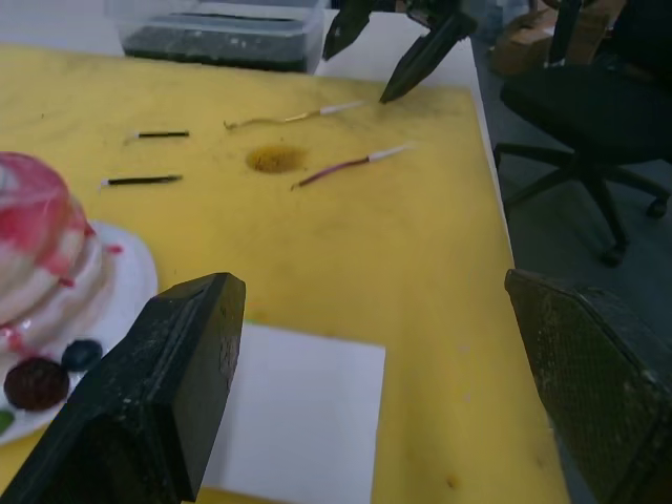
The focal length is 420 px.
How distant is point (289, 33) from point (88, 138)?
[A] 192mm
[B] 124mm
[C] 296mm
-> A
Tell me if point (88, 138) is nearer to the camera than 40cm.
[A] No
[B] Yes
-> B
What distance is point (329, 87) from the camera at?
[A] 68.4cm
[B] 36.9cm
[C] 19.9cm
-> B
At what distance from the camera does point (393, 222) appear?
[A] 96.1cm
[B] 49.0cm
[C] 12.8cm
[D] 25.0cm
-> D
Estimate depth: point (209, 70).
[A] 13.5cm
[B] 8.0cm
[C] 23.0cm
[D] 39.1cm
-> D
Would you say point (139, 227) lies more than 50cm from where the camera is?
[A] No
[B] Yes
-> A
